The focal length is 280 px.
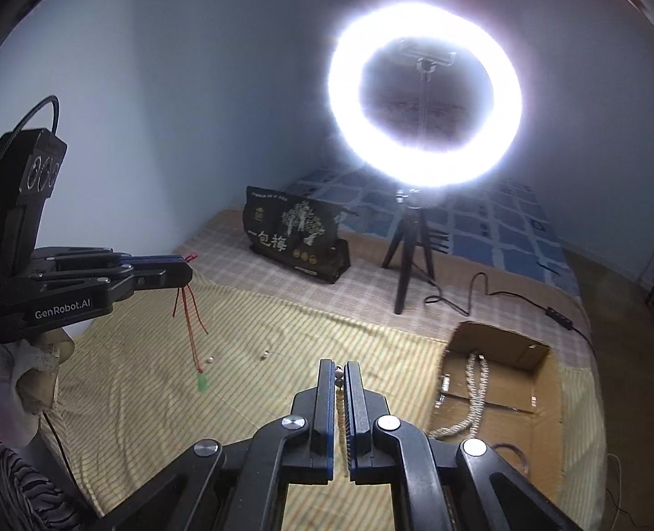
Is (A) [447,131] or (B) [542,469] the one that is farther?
(A) [447,131]

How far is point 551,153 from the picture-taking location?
1.106m

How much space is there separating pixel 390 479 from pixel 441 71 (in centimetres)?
40.3

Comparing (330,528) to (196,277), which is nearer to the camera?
(330,528)

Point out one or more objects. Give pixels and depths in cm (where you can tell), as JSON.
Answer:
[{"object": "red cord necklace", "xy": [190, 323]}, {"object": "cardboard box", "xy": [544, 414], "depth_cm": 24.8}]

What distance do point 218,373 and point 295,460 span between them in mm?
352

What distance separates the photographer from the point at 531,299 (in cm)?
47.1

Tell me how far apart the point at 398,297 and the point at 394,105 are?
1.021 feet

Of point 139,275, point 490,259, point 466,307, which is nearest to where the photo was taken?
point 139,275

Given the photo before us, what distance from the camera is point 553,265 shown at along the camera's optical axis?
0.603 metres

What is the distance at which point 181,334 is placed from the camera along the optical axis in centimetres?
41.9

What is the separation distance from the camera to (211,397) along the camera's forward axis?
331 millimetres

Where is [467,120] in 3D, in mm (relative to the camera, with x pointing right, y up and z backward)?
(183, 197, -301)

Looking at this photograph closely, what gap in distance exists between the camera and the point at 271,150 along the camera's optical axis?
89.8 centimetres

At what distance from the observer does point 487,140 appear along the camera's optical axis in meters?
0.301

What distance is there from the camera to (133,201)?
501 millimetres

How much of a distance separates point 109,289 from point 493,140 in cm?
42.0

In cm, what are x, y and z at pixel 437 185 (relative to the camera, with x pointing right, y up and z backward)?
(16.2, 12.2, -38.0)
